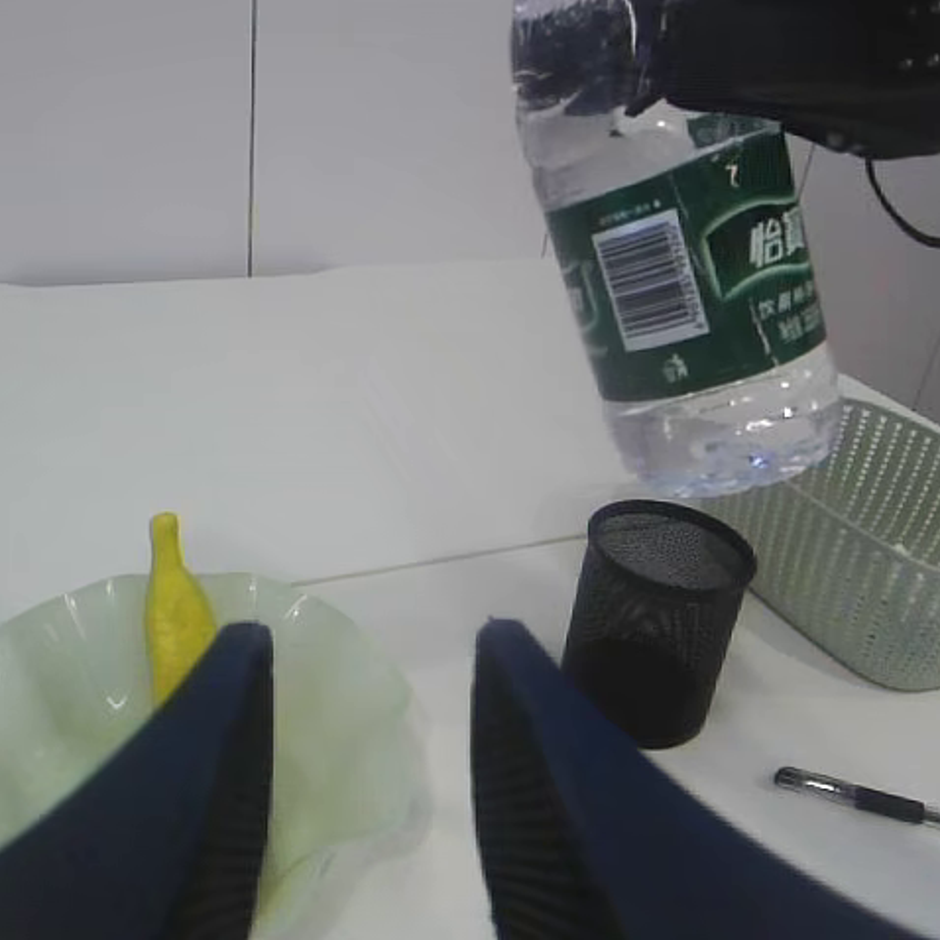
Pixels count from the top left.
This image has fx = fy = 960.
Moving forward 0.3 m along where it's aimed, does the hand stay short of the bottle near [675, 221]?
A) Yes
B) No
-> B
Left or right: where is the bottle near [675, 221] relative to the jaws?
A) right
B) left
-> A
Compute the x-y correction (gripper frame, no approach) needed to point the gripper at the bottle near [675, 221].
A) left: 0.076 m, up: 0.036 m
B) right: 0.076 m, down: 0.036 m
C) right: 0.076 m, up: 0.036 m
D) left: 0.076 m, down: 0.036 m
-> C
